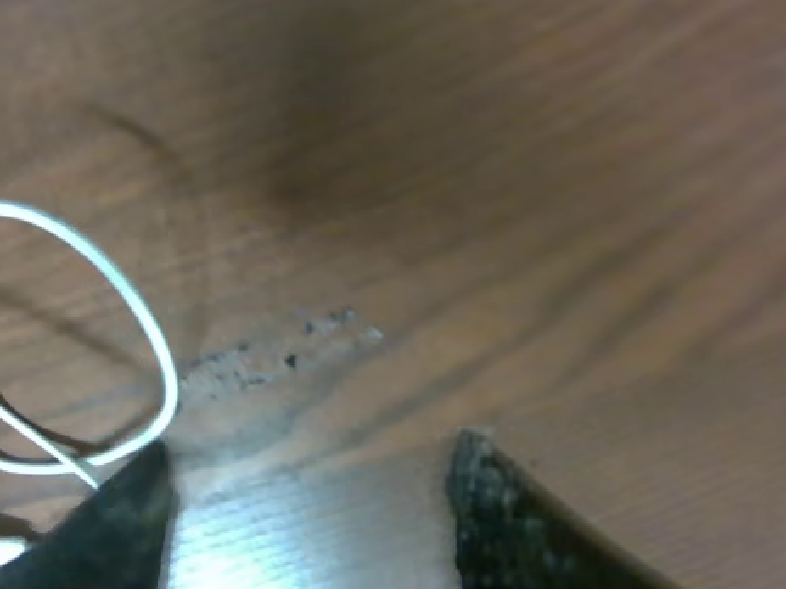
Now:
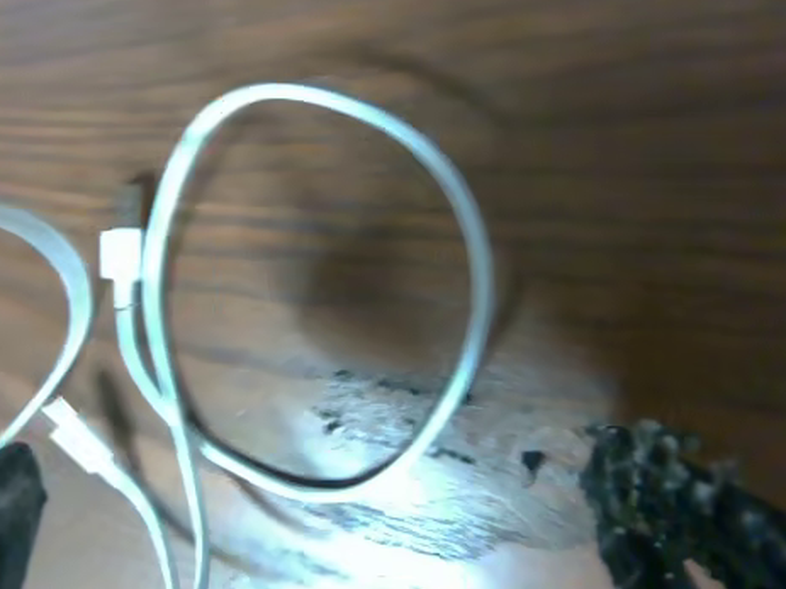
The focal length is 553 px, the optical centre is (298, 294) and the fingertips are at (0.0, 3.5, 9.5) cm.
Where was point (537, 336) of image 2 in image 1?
[263, 297]
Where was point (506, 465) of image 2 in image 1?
[281, 371]
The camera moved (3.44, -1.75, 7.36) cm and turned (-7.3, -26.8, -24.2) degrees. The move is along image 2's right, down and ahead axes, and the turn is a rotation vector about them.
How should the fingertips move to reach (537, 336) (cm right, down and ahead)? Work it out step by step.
Match in image 1: (263, 297)
Lens distortion: small
Corrected for the turn = (263, 297) rotated by (7.3, 26.8, 24.2) degrees = (546, 267)
Shift in y = 267 − 336 = -69 px
Pixels from centre = 267 − 294 = -27 px
Depth = (focal length × move down − pixels from centre × move ahead) / shift = (553 × (-1.75) − (-27) × 7.36) / (-69) = (-967.75 − (-198.72)) / (-69) = -769.03 / (-69) = 11.1 cm
Right of the camera = (x − centre x) × depth / focal length = (537 − 298) × 11.1 / 553 = 4.8 cm
Down from the camera = (y − centre y) × depth / focal length = (336 − 294) × 11.1 / 553 = 0.8 cm
From the fingertips = (right, down, depth) − fingertips = (4.8, 0.8, 11.1) − (0.0, 3.5, 9.5) = (4.8, -2.7, 1.6) cm
Would the fingertips close on that exact spot? no
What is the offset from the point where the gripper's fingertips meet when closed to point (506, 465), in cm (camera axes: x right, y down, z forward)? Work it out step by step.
Match in image 1: (281, 371)
Lens distortion: small
Corrected for the turn = (281, 371) rotated by (7.3, 26.8, 24.2) degrees = (528, 347)
Shift in y = 347 − 465 = -118 px
Pixels from centre = 347 − 294 = 53 px
Depth = (focal length × move down − pixels from centre × move ahead) / shift = (553 × (-1.75) − 53 × 7.36) / (-118) = (-967.75 − 390.08) / (-118) = -1357.83 / (-118) = 11.5 cm
Right of the camera = (x − centre x) × depth / focal length = (506 − 298) × 11.5 / 553 = 4.3 cm
Down from the camera = (y − centre y) × depth / focal length = (465 − 294) × 11.5 / 553 = 3.6 cm
From the fingertips = (right, down, depth) − fingertips = (4.3, 3.6, 11.5) − (0.0, 3.5, 9.5) = (4.3, 0.1, 2.0) cm
Would the fingertips close on that exact spot? no
